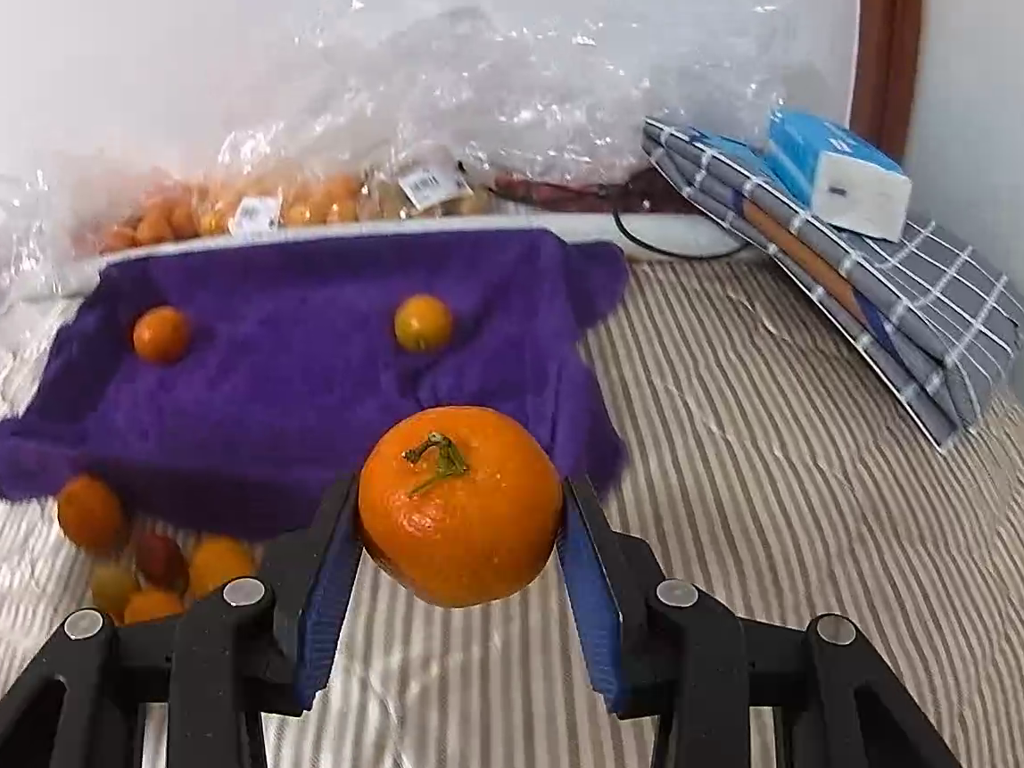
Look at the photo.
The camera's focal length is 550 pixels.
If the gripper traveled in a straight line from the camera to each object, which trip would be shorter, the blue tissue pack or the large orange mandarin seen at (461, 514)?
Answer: The large orange mandarin
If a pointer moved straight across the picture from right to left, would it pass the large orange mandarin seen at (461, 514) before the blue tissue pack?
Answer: No
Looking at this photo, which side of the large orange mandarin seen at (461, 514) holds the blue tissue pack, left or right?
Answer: Right
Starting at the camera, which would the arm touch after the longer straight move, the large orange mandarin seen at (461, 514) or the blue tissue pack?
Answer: The blue tissue pack
